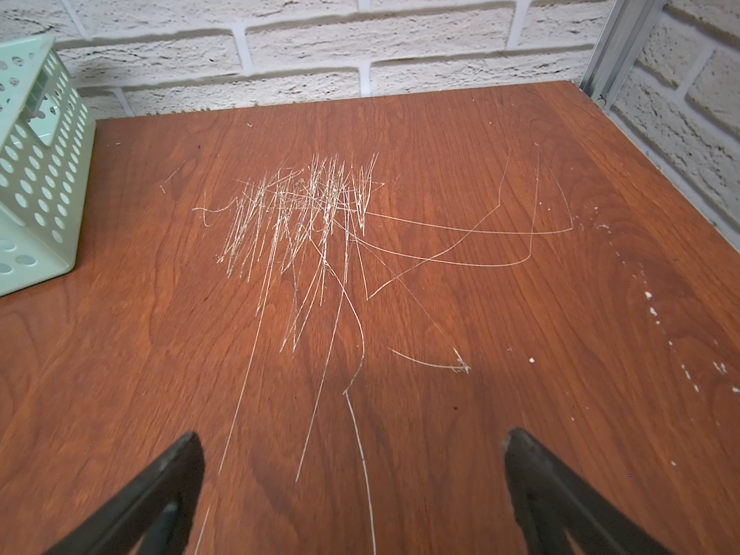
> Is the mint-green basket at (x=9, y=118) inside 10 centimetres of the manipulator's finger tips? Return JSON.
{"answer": false}
